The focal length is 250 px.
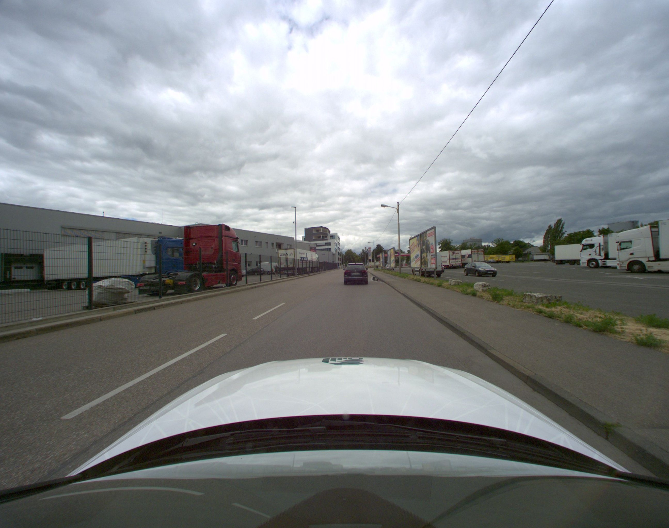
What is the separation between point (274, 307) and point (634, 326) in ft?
29.6

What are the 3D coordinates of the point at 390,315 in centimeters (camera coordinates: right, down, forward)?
(153, 154, 744)

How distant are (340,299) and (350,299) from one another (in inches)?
16.4

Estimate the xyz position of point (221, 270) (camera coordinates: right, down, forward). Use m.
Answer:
(-7.49, 0.50, 15.96)

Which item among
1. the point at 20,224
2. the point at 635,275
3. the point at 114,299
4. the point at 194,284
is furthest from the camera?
the point at 20,224

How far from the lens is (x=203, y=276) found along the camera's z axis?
12.9 meters

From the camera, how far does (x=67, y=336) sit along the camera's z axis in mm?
5427

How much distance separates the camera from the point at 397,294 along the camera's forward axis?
12165mm

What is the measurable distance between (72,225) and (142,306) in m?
40.0

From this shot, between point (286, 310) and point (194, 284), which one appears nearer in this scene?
point (286, 310)

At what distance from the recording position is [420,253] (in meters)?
20.0

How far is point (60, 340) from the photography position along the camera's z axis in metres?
5.10

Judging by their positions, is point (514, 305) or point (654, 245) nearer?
point (514, 305)

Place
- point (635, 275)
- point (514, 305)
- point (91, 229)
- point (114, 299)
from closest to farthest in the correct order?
point (514, 305), point (114, 299), point (635, 275), point (91, 229)

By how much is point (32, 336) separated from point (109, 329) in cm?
122

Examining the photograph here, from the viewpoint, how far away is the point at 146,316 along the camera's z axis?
7448 millimetres

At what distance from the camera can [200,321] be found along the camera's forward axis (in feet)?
22.4

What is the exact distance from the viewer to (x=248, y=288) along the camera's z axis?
1608cm

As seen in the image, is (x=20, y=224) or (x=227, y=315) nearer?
(x=227, y=315)

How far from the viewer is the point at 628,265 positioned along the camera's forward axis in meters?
21.7

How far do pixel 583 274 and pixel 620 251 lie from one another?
4065 millimetres

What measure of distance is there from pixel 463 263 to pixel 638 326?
174 feet

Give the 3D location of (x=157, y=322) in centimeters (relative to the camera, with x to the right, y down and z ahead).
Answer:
(-491, 159, 675)
